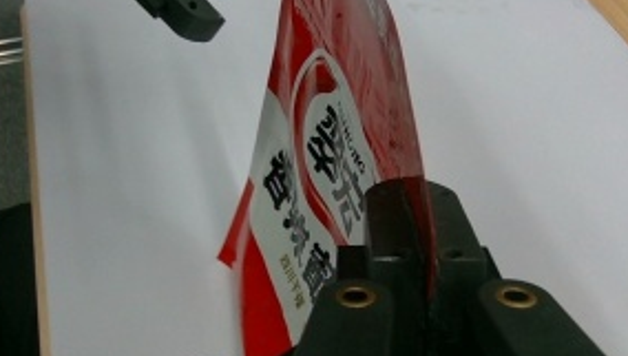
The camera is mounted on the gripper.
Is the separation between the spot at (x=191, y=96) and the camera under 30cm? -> No.
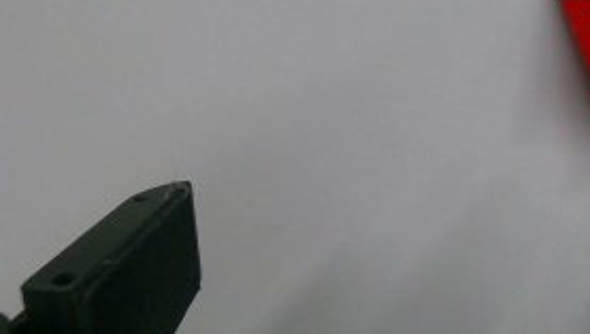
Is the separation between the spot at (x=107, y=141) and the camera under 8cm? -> No.
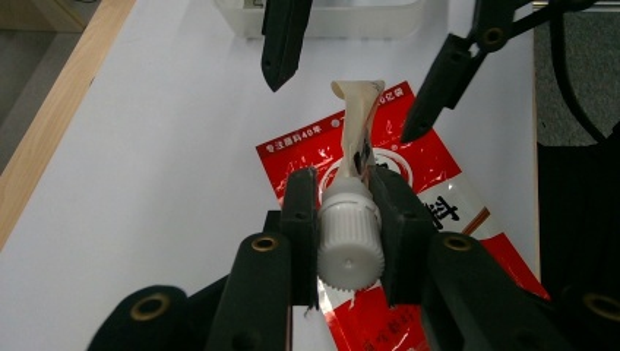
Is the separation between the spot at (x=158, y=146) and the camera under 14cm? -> No.
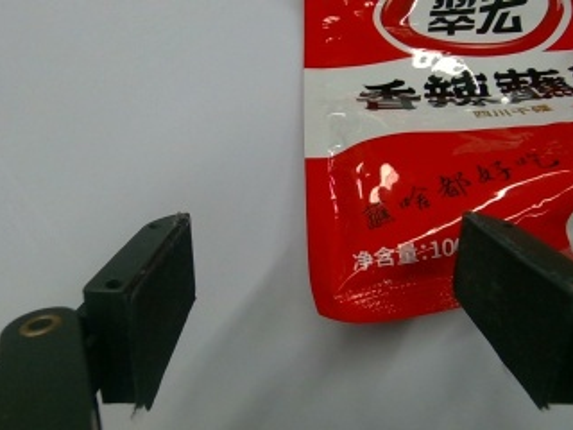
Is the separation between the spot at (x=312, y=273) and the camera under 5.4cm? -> No.
